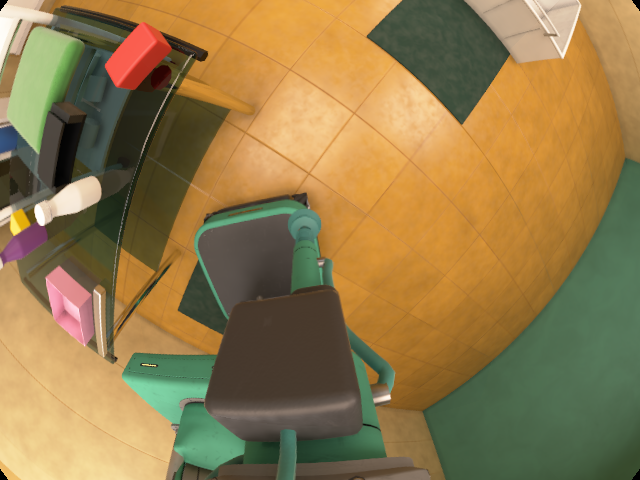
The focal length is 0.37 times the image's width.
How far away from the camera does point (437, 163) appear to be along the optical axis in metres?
1.03

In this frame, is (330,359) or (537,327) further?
(537,327)

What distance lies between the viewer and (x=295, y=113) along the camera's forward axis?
907 millimetres

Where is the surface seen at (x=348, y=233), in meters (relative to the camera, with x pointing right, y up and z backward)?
(0.140, 0.032, -1.162)

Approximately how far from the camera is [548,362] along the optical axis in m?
1.34

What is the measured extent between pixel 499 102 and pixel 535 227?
0.96 metres

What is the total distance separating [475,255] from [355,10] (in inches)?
59.68

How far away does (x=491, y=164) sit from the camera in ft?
3.40

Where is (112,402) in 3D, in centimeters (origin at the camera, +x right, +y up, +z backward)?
(-116.9, -91.5, -73.5)

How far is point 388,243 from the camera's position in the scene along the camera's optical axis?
3.940 feet

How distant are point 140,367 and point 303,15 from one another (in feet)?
4.32

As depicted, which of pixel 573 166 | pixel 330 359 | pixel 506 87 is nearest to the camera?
pixel 330 359

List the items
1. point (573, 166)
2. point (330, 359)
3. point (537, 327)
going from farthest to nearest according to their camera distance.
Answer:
point (537, 327)
point (573, 166)
point (330, 359)

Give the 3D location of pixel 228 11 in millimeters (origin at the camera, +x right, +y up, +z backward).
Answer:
(-412, 1029, -654)

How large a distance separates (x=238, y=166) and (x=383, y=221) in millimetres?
738

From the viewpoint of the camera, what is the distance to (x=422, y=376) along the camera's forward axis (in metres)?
1.84

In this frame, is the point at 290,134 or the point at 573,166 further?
the point at 573,166

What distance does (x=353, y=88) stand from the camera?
2.858ft

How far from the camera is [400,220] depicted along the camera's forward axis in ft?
3.77

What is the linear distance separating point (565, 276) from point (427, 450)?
7.988 feet

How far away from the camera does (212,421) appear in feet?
0.94

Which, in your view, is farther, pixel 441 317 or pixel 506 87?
pixel 441 317

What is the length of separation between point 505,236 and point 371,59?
1.34 meters
